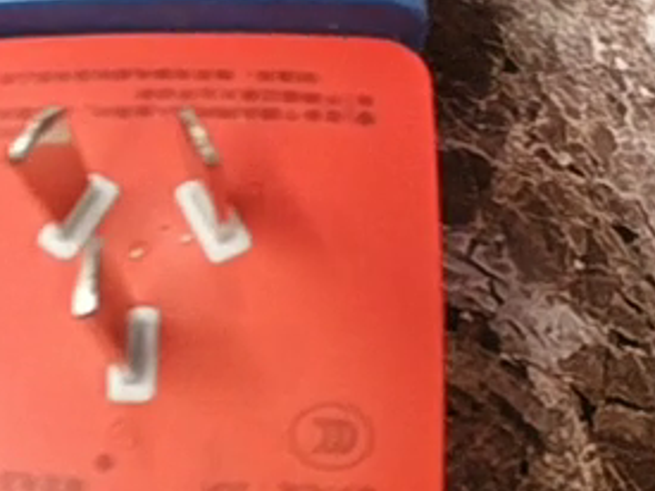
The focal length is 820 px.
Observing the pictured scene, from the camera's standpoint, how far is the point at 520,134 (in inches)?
6.00

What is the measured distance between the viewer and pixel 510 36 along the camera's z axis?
0.522 ft

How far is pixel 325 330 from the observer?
0.076m

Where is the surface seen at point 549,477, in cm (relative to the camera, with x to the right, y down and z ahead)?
(3.9, 3.9, 13.4)

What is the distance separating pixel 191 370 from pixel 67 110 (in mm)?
31

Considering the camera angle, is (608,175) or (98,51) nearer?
(98,51)

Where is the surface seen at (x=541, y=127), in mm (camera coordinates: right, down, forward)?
(41, -23, 153)

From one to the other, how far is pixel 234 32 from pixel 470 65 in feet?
0.261

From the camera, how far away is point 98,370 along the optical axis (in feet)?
0.241

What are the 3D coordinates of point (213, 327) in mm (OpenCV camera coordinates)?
(-11, 8, 76)

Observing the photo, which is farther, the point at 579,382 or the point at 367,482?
the point at 579,382

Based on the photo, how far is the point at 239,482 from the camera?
0.071m

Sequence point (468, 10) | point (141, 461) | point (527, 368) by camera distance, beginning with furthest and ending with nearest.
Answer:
point (468, 10) > point (527, 368) > point (141, 461)

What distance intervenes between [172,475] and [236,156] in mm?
32

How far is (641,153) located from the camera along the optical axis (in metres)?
0.154

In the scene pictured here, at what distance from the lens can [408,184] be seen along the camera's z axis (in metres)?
0.082

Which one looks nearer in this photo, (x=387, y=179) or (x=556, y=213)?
(x=387, y=179)

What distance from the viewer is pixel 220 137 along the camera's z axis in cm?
8.2

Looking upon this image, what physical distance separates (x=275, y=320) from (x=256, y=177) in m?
0.015

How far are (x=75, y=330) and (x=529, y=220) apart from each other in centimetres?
9.6

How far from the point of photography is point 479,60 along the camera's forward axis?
0.157 m

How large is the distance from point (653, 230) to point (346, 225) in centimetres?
9.2

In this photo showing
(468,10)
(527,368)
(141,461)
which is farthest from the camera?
(468,10)
